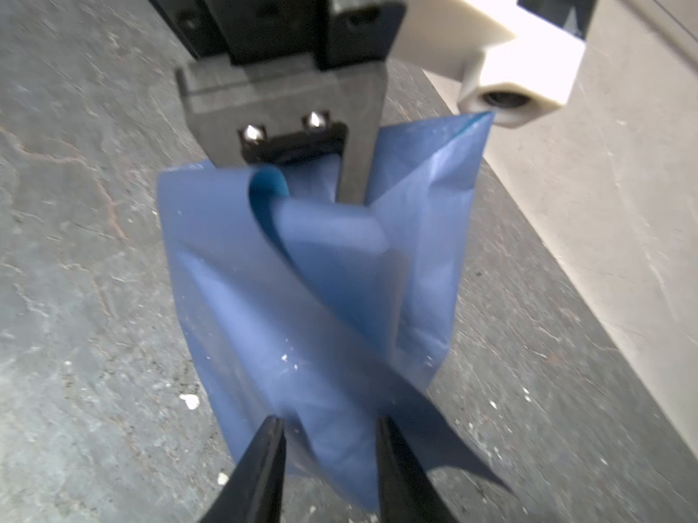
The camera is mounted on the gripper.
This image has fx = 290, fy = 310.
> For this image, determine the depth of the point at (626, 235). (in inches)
It's 16.9 inches away.
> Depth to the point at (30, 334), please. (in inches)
The camera is 6.9 inches from the point at (30, 334).
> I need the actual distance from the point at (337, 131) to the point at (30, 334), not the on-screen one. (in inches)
It comes to 9.0 inches.
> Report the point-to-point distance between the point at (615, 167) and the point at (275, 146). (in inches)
Straight line: 20.3 inches.
